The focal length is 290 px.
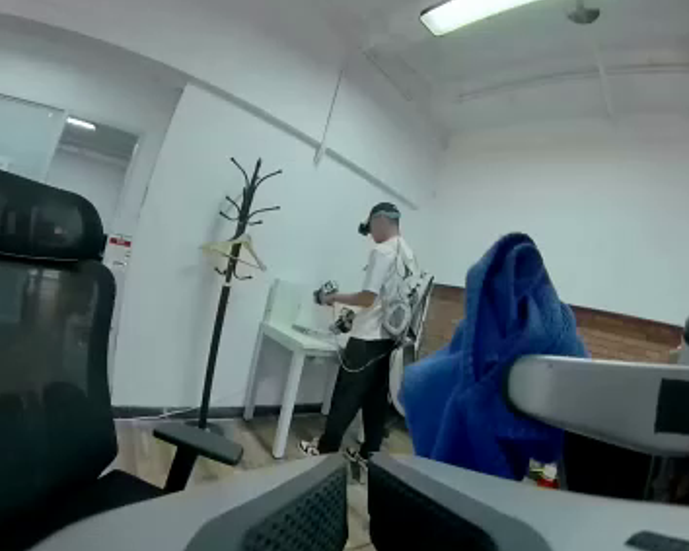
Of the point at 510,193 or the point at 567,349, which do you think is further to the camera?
the point at 510,193

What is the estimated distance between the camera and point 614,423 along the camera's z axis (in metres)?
0.069

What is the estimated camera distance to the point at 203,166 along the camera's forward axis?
173.6 centimetres

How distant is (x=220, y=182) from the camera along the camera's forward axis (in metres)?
1.813

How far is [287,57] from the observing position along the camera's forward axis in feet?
6.354

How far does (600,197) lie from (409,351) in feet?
6.772

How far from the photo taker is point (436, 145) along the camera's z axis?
3.106 metres

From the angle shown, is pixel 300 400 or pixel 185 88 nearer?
pixel 185 88

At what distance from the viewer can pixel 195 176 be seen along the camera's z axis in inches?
67.59

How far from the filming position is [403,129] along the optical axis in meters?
2.753

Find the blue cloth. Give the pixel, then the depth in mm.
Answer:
(505, 347), 114 mm

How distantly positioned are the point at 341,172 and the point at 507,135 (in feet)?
5.916

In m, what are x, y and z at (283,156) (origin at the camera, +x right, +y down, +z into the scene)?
(-0.439, -0.859, 2.061)

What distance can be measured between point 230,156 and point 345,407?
1.753 metres

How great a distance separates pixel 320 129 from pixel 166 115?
226.0cm

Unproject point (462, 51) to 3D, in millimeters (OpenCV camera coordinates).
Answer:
(971, -1939, 2135)

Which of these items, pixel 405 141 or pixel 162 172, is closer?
pixel 162 172

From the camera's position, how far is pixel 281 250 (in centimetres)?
210.9

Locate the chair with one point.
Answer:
(8, 384)
